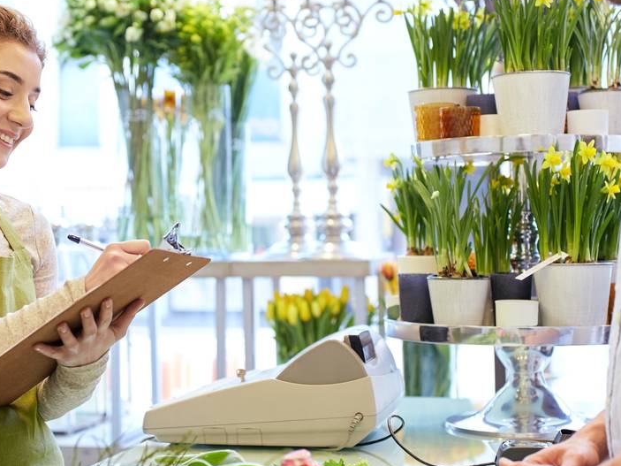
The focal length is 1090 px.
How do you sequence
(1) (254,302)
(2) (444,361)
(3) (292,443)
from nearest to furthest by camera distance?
(3) (292,443) → (2) (444,361) → (1) (254,302)

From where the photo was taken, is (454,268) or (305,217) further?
(305,217)

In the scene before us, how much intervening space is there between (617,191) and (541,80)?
25 centimetres

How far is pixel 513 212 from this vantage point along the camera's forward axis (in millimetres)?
2144

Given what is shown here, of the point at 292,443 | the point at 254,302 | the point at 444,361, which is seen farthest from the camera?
the point at 254,302

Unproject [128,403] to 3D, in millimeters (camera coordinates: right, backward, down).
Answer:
(-687, -4123, 642)

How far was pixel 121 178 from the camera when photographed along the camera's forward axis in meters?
3.89

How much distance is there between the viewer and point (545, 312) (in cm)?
209

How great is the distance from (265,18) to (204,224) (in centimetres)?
76

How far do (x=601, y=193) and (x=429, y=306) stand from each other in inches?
16.0

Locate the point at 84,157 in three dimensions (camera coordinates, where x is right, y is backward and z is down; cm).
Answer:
(-96, -457, -32)

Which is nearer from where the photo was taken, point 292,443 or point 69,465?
point 292,443

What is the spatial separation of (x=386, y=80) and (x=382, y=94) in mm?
54

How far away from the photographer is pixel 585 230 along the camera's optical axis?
205 centimetres

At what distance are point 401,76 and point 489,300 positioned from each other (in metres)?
2.22

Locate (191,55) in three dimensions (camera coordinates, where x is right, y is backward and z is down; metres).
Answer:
(-0.42, -3.80, -0.62)

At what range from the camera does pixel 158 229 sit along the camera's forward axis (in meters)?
3.82

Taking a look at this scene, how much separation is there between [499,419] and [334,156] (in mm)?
1640

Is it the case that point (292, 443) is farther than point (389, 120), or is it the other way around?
point (389, 120)

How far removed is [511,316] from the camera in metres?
2.06

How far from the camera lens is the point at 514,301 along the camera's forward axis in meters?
2.07

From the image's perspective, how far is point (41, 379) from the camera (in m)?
1.78

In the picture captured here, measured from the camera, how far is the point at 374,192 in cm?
423
